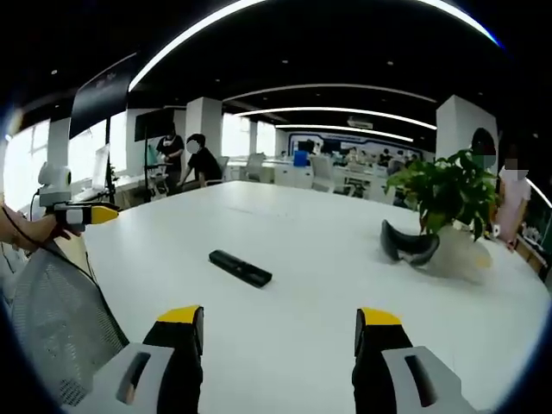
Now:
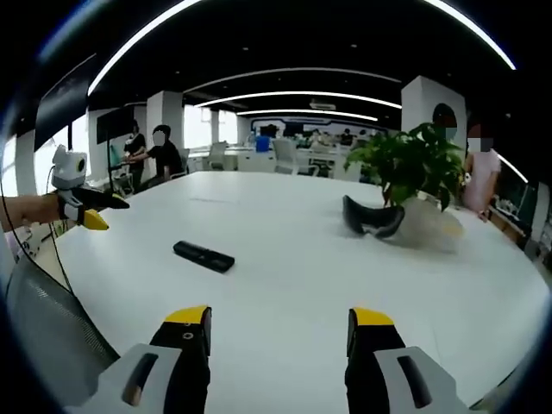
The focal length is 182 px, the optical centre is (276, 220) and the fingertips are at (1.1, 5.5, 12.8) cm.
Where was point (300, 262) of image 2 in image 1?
[337, 284]
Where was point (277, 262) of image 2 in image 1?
[314, 282]
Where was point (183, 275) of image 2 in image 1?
[218, 285]
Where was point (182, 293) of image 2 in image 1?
[215, 303]
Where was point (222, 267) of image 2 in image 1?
[259, 282]
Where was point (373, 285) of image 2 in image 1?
[404, 312]
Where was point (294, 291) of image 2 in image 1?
[329, 313]
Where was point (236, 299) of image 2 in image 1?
[271, 315]
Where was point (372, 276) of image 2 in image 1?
[404, 303]
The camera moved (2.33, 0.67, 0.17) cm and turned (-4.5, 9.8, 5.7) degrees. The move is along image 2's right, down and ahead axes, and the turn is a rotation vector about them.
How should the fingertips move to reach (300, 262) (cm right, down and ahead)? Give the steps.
In image 1: (337, 284)
Lens distortion: small
Without the rotation = (337, 284) rotated by (4.5, -9.8, -5.7) degrees = (308, 262)
Shift in x = 308 - 300 = 8 px, too small to triangulate
Estimated depth ≈ 33.9 cm
Right of the camera ≈ 4.6 cm
Down from the camera ≈ 8.1 cm
From the fingertips = (right, down, depth) - fingertips = (4.6, 8.1, 33.9) - (1.1, 5.5, 12.8) = (3.5, 2.6, 21.1) cm
Between the fingers? no
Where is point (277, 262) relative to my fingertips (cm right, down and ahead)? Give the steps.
In image 1: (314, 282)
Lens distortion: too large to triangulate
Estimated depth ≈ 34.0 cm
Right of the camera ≈ 0.1 cm
Down from the camera ≈ 8.1 cm
From the fingertips = (right, down, depth) - fingertips = (0.1, 8.1, 34.0) - (1.1, 5.5, 12.8) = (-1.0, 2.6, 21.2) cm
Between the fingers? no
